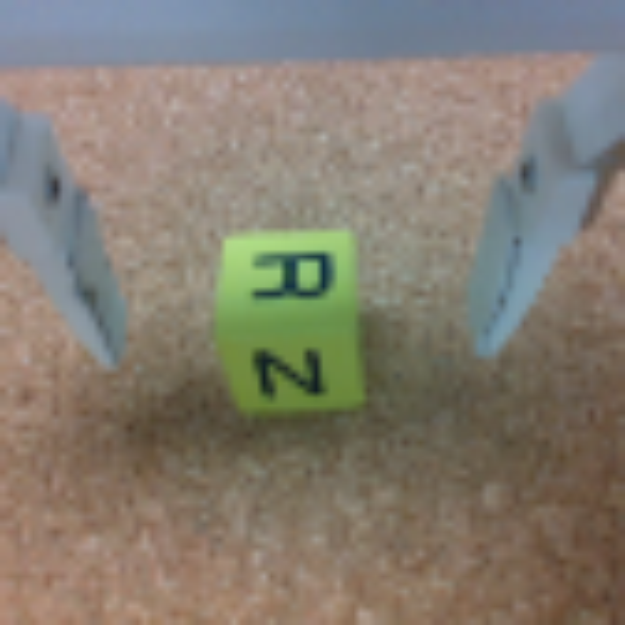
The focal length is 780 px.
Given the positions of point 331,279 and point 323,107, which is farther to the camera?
point 323,107

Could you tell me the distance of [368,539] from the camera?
0.605 ft

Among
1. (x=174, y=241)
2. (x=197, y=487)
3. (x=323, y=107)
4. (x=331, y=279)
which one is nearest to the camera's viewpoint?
(x=331, y=279)

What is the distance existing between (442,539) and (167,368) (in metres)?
0.09

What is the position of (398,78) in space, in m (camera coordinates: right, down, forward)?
(0.029, -0.089, 0.295)

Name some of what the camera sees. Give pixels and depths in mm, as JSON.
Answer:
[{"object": "yellow block", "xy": [293, 323], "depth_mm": 172}]

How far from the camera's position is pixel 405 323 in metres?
0.22

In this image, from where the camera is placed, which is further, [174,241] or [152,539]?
[174,241]

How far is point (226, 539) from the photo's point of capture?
0.19 meters

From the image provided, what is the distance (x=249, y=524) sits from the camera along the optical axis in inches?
7.46

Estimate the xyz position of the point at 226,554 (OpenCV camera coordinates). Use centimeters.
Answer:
(-2.2, 5.7, 18.6)

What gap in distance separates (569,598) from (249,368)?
87 millimetres

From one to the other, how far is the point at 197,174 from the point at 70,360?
8.2 cm

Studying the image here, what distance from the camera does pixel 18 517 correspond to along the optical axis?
19.7 centimetres

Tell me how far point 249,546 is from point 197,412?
0.04 meters

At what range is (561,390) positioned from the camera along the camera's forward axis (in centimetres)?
20.5

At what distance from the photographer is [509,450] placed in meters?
0.20

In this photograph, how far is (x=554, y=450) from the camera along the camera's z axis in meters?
0.19
